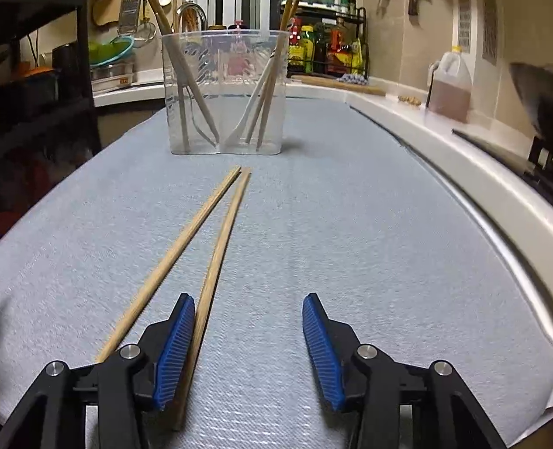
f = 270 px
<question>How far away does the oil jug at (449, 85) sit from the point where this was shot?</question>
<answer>Close to 61.1 cm.</answer>
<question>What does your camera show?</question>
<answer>Two thin wooden sticks lie on a grey surface near your blue-tipped gripper, with a clear plastic container of more sticks beyond them.</answer>
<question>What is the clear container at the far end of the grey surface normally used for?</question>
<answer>Holding utensils or other small items.</answer>
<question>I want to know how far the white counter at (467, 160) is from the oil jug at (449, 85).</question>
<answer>It's about 59.2 cm.</answer>
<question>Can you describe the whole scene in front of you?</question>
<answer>You are over a grey surface in what looks like a kitchen, with two thin wooden sticks lying by your gripper's blue-padded fingers. A clear container with sticks in it stands at the far end. Behind it are bottles on a rack and bowls, and a jug stands on the pale counter to the right.</answer>
